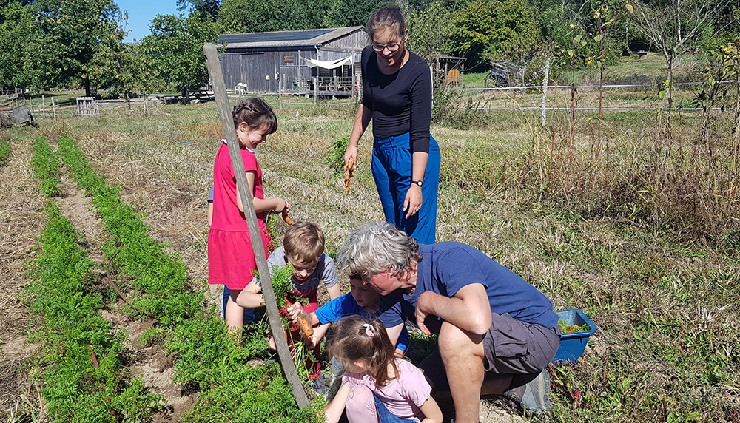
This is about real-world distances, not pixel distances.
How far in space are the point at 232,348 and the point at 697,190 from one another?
4.20 metres

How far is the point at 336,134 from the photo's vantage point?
39.7 ft

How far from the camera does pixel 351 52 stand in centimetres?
3472

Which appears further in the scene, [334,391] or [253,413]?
[334,391]

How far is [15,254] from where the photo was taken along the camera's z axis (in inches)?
197

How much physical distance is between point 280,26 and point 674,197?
5778cm

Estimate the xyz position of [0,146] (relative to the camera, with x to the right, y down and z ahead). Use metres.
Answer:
(-8.29, -1.45, 11.43)

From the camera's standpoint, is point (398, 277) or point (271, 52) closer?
point (398, 277)

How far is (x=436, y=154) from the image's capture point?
3246mm

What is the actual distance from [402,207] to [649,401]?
1.67 metres

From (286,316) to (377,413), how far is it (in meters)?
0.64

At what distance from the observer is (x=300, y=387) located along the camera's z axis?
7.66ft

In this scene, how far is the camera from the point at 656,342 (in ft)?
10.1

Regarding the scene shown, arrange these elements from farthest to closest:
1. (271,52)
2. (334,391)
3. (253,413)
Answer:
1. (271,52)
2. (334,391)
3. (253,413)

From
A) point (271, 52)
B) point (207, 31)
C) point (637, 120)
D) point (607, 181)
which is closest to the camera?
point (607, 181)

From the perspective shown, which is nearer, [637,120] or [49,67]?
[637,120]

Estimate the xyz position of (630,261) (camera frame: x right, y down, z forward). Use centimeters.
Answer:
(212, 41, 415)

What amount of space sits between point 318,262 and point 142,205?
442 cm

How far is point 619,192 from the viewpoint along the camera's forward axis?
536 cm

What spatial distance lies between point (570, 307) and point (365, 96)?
2.03 m

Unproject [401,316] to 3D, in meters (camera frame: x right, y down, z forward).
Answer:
(0.16, 0.53, 2.55)

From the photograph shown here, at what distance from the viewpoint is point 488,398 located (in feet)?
8.98

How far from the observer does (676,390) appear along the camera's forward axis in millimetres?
2621
